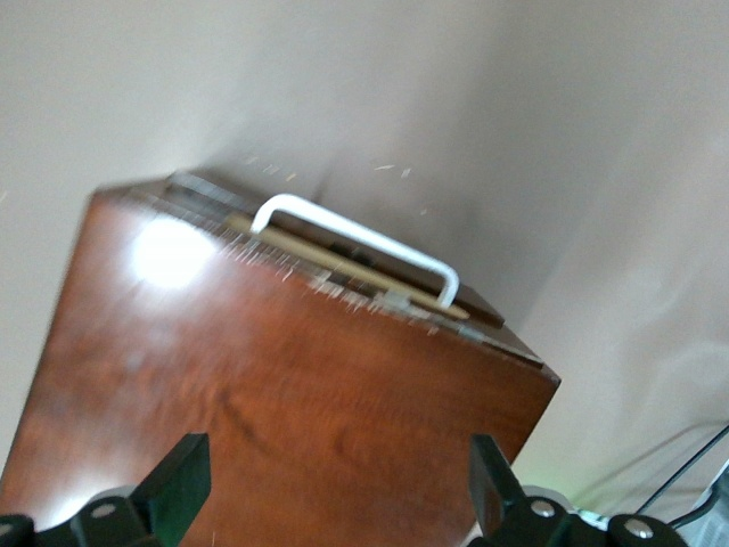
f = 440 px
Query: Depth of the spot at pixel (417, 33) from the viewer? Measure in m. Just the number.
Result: 0.443
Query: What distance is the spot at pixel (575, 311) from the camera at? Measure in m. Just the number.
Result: 0.546
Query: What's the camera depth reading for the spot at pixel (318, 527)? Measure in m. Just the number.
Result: 0.343
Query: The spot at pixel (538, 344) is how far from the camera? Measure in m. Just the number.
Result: 0.553
